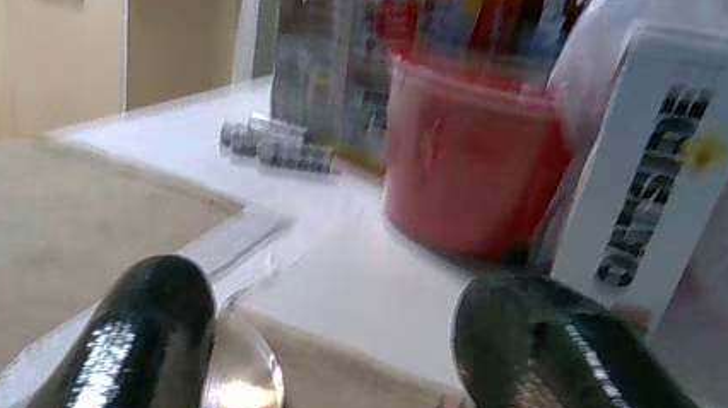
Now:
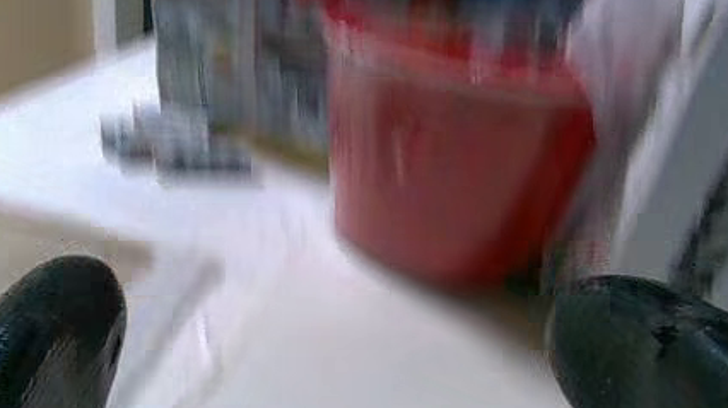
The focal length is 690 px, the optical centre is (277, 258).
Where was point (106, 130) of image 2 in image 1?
[225, 133]
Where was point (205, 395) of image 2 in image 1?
[263, 288]
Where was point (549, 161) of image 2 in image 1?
[535, 163]
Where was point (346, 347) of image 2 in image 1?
[369, 281]
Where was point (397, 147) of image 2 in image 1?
[429, 147]
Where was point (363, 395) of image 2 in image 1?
[372, 306]
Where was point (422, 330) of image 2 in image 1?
[431, 281]
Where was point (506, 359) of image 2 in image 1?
hidden
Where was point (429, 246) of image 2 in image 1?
[447, 225]
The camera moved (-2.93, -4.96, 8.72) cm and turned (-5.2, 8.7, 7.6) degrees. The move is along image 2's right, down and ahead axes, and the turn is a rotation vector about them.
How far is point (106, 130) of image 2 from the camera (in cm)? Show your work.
Match in image 1: (225, 133)
Lens distortion: small
Corrected for the turn = (225, 133) rotated by (5.2, -8.7, -7.6) degrees = (94, 79)
Shift in y = 79 - 130 = -51 px
Pixels from centre = 79 - 258 = -179 px
Depth = (focal length × move down - pixels from centre × move ahead) / shift = (690 × (-4.96) - (-179) × 8.72) / (-51) = (-3422.4 - (-1560.88)) / (-51) = -1861.52 / (-51) = 36.5 cm
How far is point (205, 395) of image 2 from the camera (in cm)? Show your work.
Match in image 1: (263, 288)
Lens distortion: small
Corrected for the turn = (263, 288) rotated by (5.2, -8.7, -7.6) degrees = (157, 234)
Shift in y = 234 - 395 = -161 px
Pixels from centre = 234 - 258 = -24 px
Depth = (focal length × move down - pixels from centre × move ahead) / shift = (690 × (-4.96) - (-24) × 8.72) / (-161) = (-3422.4 - (-209.28)) / (-161) = -3213.12 / (-161) = 20.0 cm
